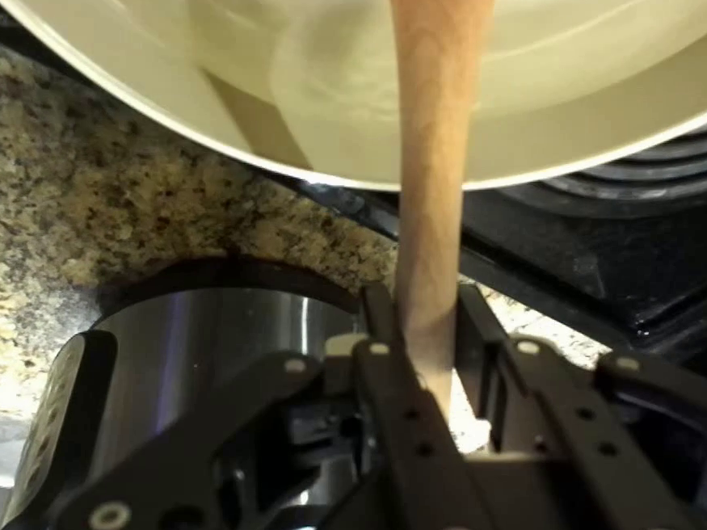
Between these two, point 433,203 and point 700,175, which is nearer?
point 433,203

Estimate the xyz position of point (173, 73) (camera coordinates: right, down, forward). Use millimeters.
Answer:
(-55, -59, 179)

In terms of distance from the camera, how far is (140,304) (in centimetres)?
34.7

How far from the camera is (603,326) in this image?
1.204ft

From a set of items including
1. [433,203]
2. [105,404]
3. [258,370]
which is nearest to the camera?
[258,370]

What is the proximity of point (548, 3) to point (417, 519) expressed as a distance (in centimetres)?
18.9

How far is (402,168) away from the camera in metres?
0.155

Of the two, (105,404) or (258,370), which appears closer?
(258,370)

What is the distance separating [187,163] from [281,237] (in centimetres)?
7.8

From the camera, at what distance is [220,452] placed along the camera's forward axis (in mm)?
93

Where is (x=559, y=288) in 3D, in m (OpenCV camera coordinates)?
(0.117, 0.013, 0.345)

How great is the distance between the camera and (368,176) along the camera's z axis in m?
0.196

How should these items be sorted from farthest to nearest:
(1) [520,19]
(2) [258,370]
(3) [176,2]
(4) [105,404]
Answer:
(4) [105,404] → (1) [520,19] → (3) [176,2] → (2) [258,370]

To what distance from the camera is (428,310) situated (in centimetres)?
15.7

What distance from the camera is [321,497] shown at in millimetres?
272

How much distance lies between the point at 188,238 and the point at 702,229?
0.290 metres

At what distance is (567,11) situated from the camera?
0.209m

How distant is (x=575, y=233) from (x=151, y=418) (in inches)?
9.38

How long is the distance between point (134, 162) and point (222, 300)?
92 millimetres

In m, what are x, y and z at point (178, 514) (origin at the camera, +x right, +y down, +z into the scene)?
(-0.025, 0.036, 0.084)

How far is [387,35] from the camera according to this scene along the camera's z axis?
0.210 metres

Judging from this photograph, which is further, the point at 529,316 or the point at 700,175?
the point at 529,316

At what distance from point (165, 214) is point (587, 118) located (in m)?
0.245
